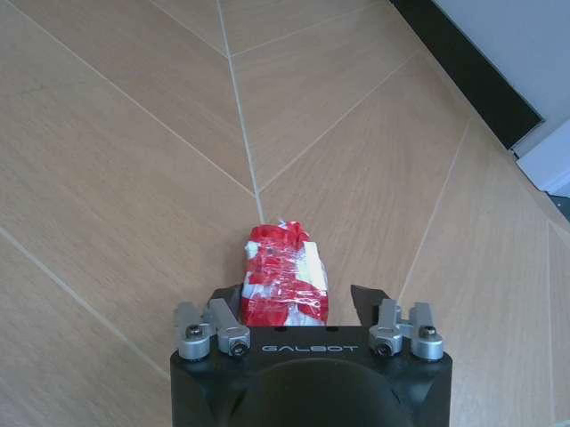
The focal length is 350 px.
1. The point at [402, 149] further away than the point at [394, 50]?
[1] Yes
[2] No
2
2. Is the point at [549, 51] located more distant from the camera compared to the point at [549, 301]?
[1] No
[2] Yes
2
3. In this picture, how far from the camera is the point at [130, 25]?
[1] 35.6 cm
[2] 18.0 cm
1
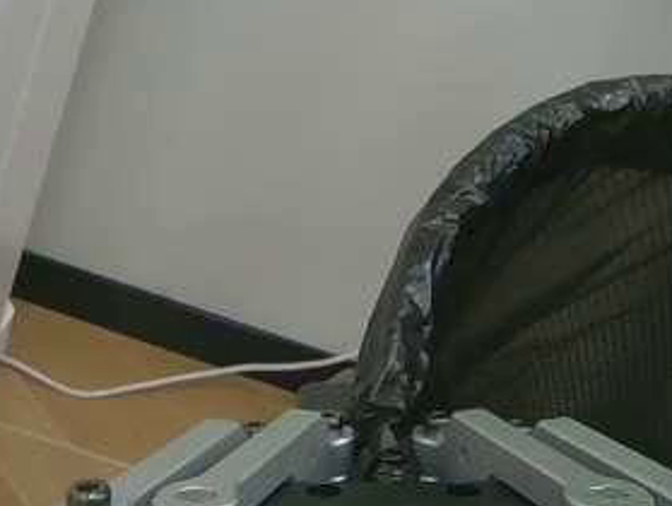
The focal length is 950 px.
4. In this picture, how far from the camera is the point at [634, 6]?
[1] 45.3 cm
[2] 97.2 cm
[3] 21.1 cm
[4] 9.9 cm
2
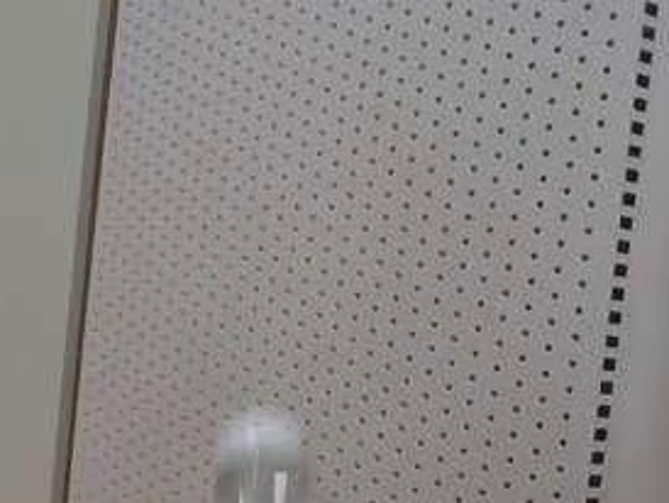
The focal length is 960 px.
5. In this picture, how far from the camera is the point at [269, 52]?
[1] 77.9 cm
[2] 130.0 cm
1
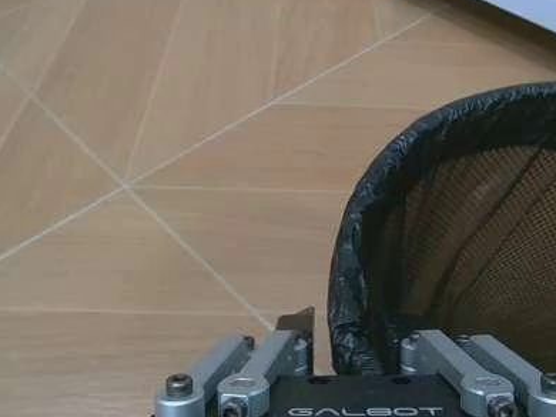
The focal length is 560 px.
6. In this picture, how far from the camera is the point at [180, 177]?
[1] 59.3 cm
[2] 28.2 cm
[3] 13.4 cm
1
